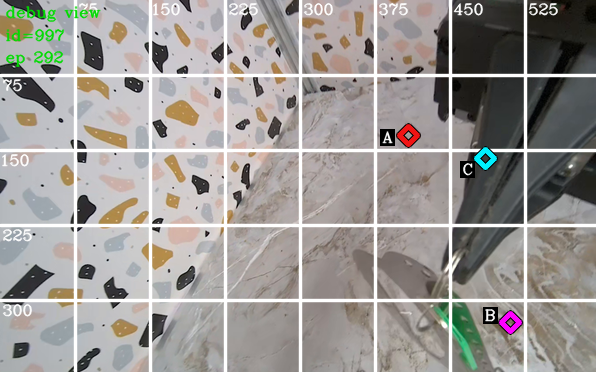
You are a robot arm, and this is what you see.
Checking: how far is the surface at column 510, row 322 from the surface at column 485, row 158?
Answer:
Best guess: 0.303 m.
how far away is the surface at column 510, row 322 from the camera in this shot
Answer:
Somewhere near 0.290 m.
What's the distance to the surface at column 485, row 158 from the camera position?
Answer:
Around 0.095 m.
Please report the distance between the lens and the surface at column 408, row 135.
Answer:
The surface at column 408, row 135 sits about 0.558 m away.
